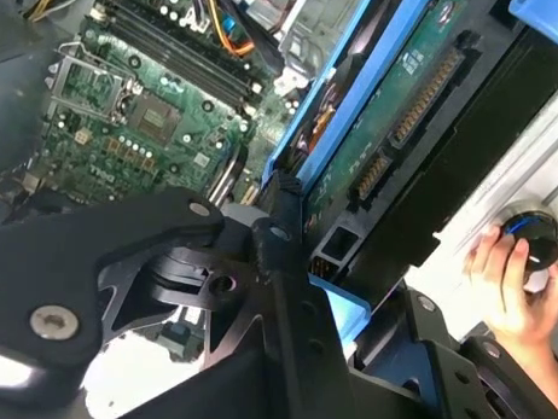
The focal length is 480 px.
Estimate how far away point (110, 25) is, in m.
0.410
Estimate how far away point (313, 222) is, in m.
0.131
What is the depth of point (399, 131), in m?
0.109
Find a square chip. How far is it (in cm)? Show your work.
Pixel: (156, 118)
Edge pixels: (135, 107), (174, 129)
Span in pixels = √((174 - 135)² + (129 - 107)²) = 45 px
Real span ≈ 4.1 cm
Depth = focal length × real span / span in pixels = 480 × 4.1 / 45 = 43.7 cm
